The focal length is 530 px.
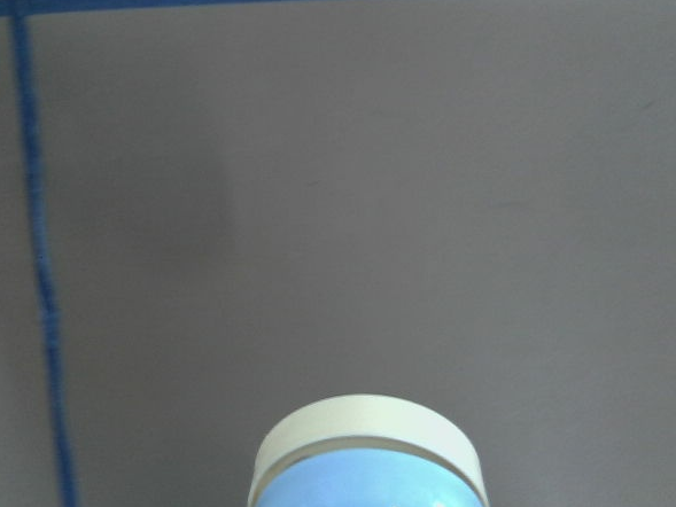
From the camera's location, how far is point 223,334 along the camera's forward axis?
309 mm

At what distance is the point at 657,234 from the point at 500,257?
91mm

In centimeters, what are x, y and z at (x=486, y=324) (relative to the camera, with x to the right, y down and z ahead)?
(8.7, 4.1, 31.5)

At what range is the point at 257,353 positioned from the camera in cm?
31.1

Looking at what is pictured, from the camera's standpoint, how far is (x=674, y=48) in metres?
0.293

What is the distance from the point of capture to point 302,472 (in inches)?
5.16

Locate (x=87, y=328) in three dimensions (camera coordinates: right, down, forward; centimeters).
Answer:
(-14.4, 4.3, 30.4)

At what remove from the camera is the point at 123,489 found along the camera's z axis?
0.323 meters

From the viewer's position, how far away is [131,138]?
0.288m

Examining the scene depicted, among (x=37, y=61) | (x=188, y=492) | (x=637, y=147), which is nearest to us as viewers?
(x=37, y=61)

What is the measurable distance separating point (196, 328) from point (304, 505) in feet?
0.649

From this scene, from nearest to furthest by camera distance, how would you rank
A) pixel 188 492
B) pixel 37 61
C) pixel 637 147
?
pixel 37 61
pixel 637 147
pixel 188 492

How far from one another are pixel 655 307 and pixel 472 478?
9.41 inches

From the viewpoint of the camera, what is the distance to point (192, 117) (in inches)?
11.31

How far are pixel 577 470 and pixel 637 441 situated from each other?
4.1 centimetres

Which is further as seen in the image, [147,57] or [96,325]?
[96,325]

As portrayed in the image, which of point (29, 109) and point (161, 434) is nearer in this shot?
point (29, 109)

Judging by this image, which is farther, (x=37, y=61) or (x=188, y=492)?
(x=188, y=492)

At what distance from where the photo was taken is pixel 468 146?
0.297m

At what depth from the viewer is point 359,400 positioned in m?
0.142

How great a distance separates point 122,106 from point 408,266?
0.589 feet

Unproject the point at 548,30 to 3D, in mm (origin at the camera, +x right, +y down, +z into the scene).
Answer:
(112, -120, 288)
